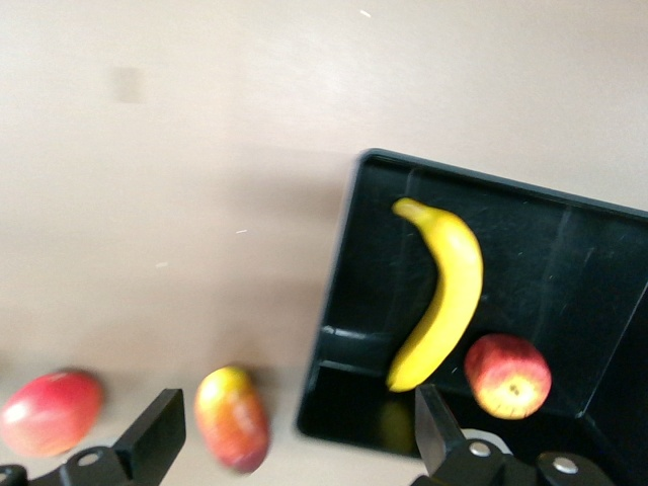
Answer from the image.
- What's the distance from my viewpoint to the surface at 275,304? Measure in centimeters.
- 40.0 centimeters
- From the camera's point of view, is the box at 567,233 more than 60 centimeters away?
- no
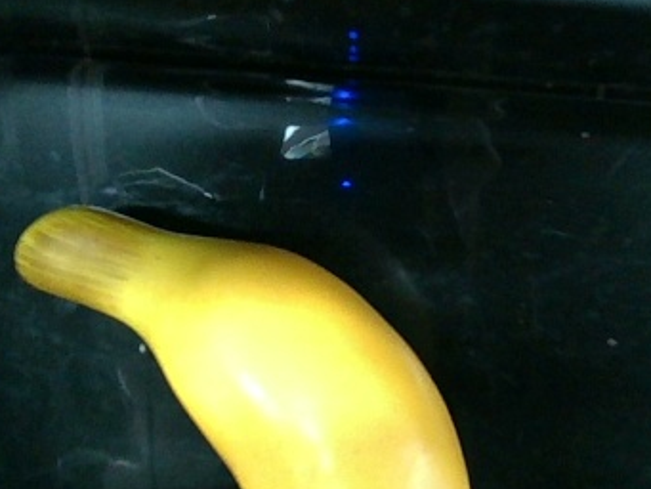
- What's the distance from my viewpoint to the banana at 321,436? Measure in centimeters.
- 11.8 centimeters
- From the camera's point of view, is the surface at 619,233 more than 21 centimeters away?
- no
